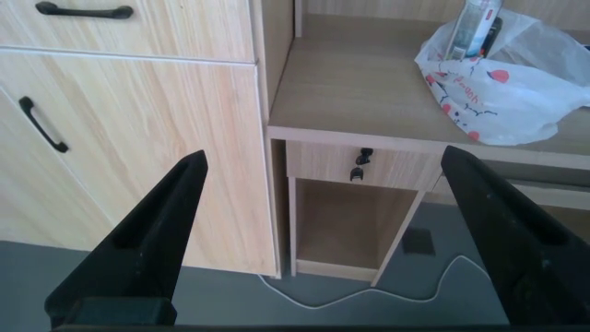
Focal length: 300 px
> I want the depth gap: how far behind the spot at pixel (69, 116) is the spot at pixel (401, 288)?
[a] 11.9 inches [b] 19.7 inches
[b] 19.7 inches
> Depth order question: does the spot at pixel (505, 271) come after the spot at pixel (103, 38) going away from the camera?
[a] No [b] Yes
[a] No
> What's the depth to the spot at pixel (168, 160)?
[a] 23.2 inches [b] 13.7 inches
[a] 23.2 inches
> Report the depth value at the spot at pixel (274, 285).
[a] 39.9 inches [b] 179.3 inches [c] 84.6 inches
[a] 39.9 inches
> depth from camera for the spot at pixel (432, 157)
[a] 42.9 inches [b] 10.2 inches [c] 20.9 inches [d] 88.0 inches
[c] 20.9 inches
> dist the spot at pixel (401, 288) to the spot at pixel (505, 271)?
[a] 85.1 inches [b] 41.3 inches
[b] 41.3 inches
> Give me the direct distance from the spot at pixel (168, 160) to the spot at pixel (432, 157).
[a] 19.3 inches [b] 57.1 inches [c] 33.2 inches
[a] 19.3 inches
